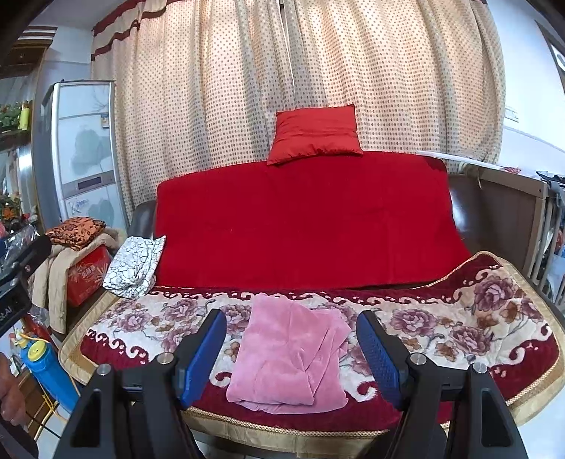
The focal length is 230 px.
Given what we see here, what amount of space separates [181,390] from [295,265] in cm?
78.2

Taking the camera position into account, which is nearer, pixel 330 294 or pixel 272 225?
pixel 330 294

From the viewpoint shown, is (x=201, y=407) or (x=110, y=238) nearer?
(x=201, y=407)

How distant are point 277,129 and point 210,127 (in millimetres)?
383

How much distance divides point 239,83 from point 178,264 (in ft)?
3.265

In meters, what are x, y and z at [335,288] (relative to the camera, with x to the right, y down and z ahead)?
(0.185, 0.207, 0.768)

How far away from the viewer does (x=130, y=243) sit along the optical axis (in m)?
1.003

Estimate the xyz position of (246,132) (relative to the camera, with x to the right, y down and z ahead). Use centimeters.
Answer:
(-19.9, -53.2, 115.9)

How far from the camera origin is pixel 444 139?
937 millimetres

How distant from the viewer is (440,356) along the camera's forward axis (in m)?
0.385

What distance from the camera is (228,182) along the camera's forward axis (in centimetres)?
102.0

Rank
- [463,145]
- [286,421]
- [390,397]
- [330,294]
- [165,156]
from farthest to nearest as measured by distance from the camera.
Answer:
[165,156] > [463,145] > [330,294] > [286,421] > [390,397]

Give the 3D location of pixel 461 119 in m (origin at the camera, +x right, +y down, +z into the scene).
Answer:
(0.950, -0.621, 0.835)

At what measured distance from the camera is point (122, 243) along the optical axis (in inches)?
40.77

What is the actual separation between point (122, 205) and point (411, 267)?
171.3cm

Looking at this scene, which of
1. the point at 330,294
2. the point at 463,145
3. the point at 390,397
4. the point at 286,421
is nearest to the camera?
the point at 390,397

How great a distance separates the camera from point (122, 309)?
0.736 meters

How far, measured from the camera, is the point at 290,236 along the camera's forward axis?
88.3 cm

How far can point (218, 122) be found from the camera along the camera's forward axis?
114.2cm

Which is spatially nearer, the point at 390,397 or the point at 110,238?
the point at 390,397

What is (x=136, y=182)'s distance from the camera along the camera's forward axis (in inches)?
51.30

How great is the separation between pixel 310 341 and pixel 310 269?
40.0 centimetres

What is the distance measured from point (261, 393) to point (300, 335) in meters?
0.162
